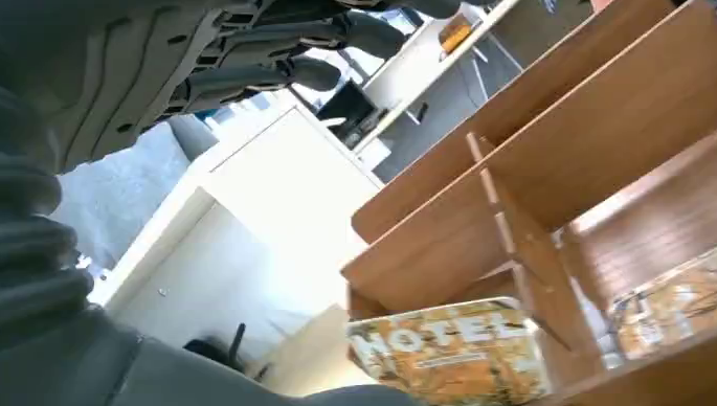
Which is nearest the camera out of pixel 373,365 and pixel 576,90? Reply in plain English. Pixel 373,365 and pixel 576,90 differ in depth, and the closer of them is pixel 373,365.
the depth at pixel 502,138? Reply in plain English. The estimated depth of pixel 502,138 from the camera is 8.6 inches.
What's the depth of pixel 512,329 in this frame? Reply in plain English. The range from the camera to pixel 512,329 is 4.7 inches.
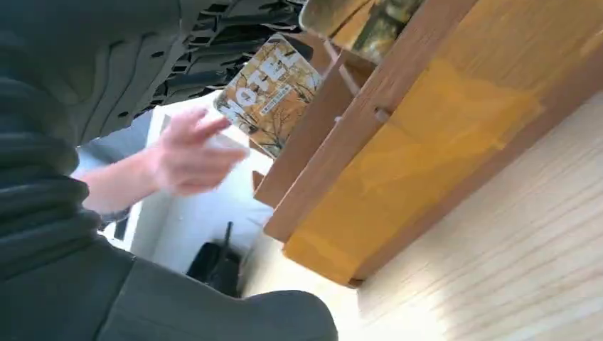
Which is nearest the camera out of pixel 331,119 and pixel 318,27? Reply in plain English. Pixel 331,119 and pixel 318,27 differ in depth, and the closer of them is pixel 318,27.
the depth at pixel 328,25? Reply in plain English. The estimated depth of pixel 328,25 from the camera is 3.9 inches.
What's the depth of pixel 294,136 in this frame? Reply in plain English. The range from the camera to pixel 294,136 is 6.6 inches.
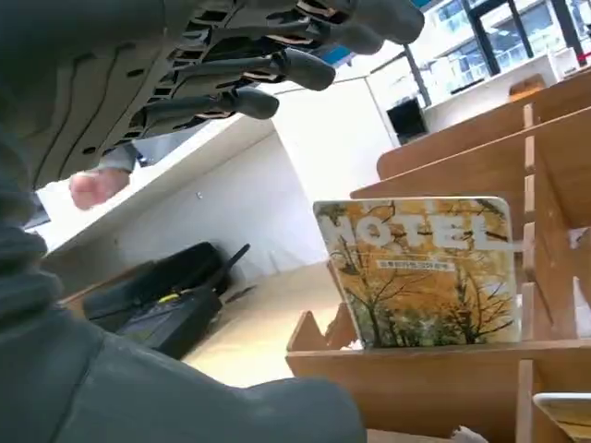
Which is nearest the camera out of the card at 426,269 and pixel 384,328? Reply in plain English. The card at 426,269 and pixel 384,328 differ in depth, and the closer of them is the card at 426,269.
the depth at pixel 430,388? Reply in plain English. The estimated depth of pixel 430,388 from the camera is 5.3 inches.
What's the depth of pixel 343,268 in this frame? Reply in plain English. The range from the camera to pixel 343,268 is 5.3 inches.
